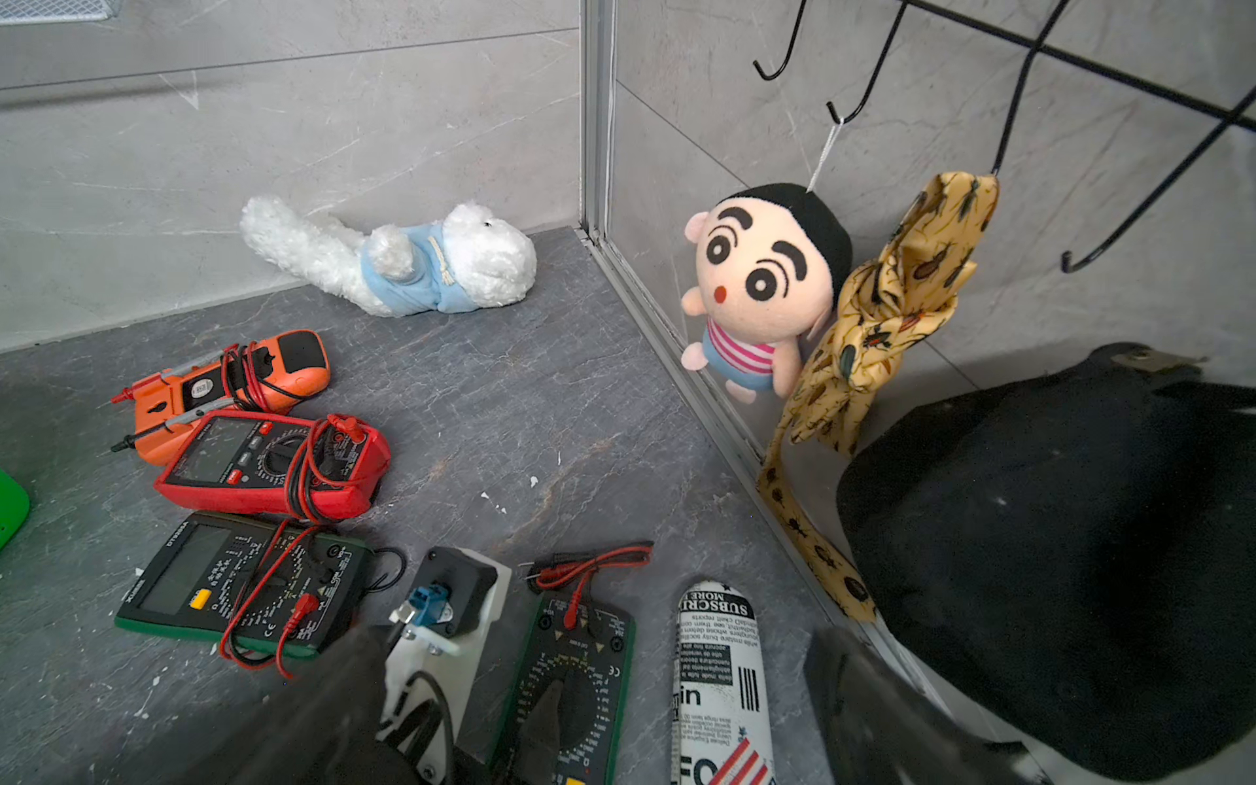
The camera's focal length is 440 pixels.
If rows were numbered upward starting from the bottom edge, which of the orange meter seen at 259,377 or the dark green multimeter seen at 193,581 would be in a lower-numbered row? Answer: The dark green multimeter.
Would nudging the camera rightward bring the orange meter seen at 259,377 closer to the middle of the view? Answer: No.
